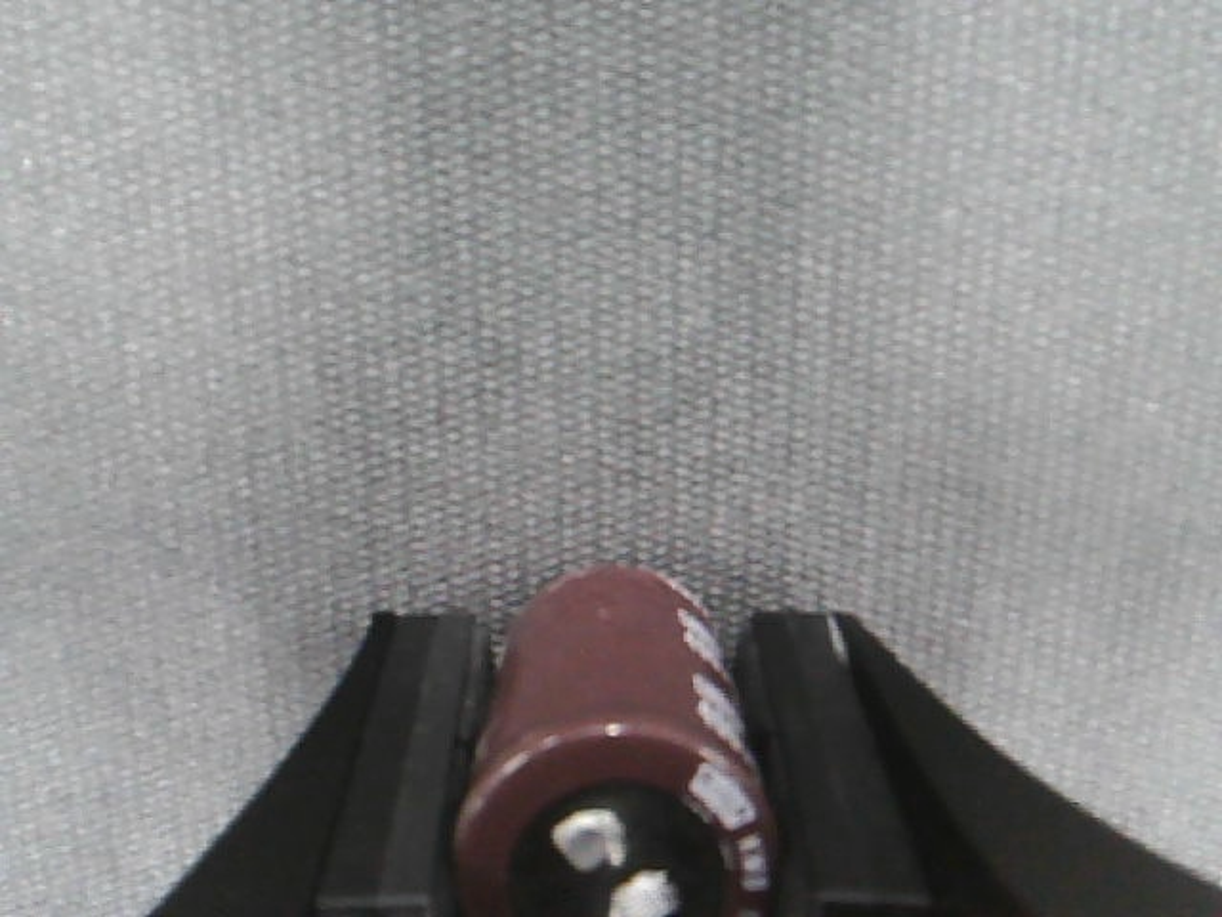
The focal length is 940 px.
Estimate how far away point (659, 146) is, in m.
0.115
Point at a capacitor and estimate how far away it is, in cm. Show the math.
Pixel: (617, 803)
Edges: (480, 741), (743, 741)
Apparent span = 743 − 480 = 263 px
Physical span ≈ 2.5 cm
Distance from the camera = focal length × physical span / apparent span = 940 × 2.5 / 263 = 8.9 cm
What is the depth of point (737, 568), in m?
0.128
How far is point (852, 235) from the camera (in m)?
0.117
